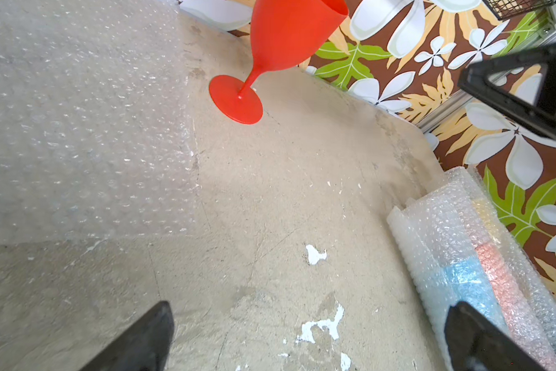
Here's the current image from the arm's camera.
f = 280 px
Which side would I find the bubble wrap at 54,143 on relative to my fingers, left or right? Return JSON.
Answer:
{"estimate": "left"}
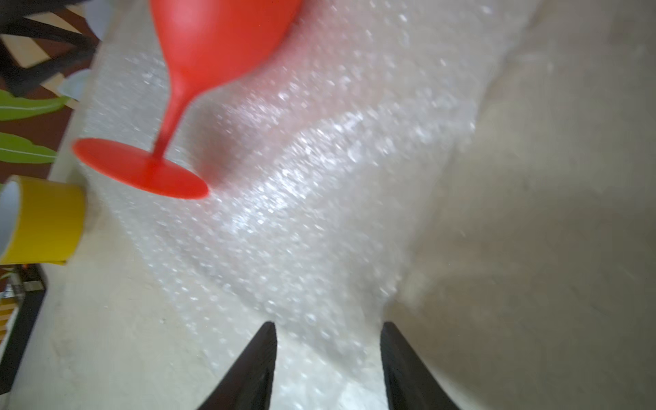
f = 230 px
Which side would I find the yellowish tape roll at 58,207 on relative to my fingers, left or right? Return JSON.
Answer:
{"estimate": "left"}
